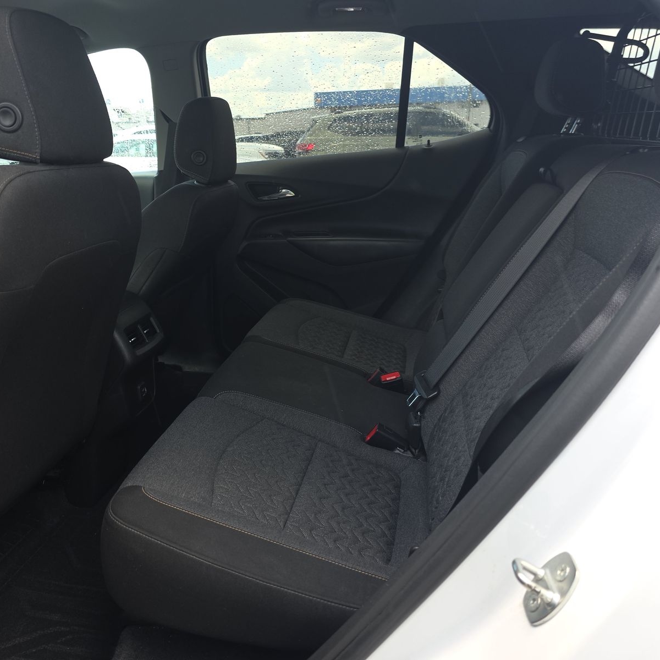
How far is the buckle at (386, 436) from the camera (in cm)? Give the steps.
Edges: (365, 436), (409, 450)
Physical span ~ 9.0 cm
Span in pixels = sqrt((409 - 365)**2 + (450 - 436)**2) = 46 px
Focal length ~ 580 px
Distance = focal length * physical span / span in pixels = 580 * 9.0 / 46 = 113.5 cm
